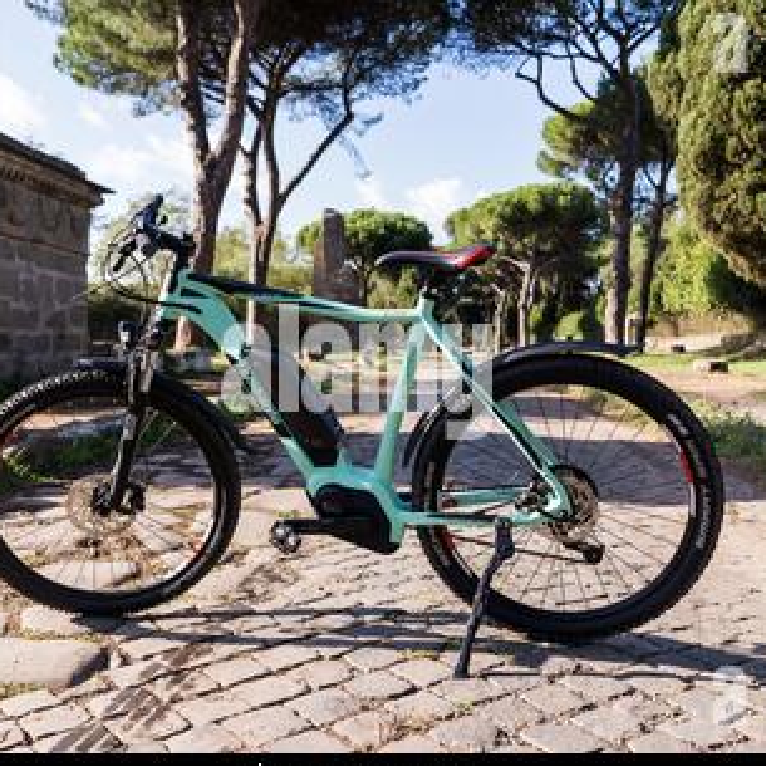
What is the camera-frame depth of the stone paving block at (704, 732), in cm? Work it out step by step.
Edges: (664, 734), (738, 734)
True span across the line of sight ~ 16.4 cm
Span in the image = 738 - 664 = 74 px
Focal length ~ 860 px
Distance = focal length * true span / span in the image = 860 * 16.4 / 74 = 190.6 cm
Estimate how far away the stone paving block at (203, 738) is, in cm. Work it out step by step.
Edges: (165, 744), (240, 741)
True span across the line of sight ~ 15.8 cm
Span in the image = sqrt((240 - 165)**2 + (744 - 741)**2) = 75 px
Distance = focal length * true span / span in the image = 860 * 15.8 / 75 = 181.2 cm
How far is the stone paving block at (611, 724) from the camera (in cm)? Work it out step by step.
Edges: (582, 714), (638, 733)
True span across the line of sight ~ 13.3 cm
Span in the image = sqrt((638 - 582)**2 + (733 - 714)**2) = 59 px
Distance = focal length * true span / span in the image = 860 * 13.3 / 59 = 193.9 cm
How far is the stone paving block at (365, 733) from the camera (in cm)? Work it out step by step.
Edges: (340, 740), (398, 720)
True span across the line of sight ~ 13.4 cm
Span in the image = sqrt((398 - 340)**2 + (740 - 720)**2) = 61 px
Distance = focal length * true span / span in the image = 860 * 13.4 / 61 = 188.9 cm
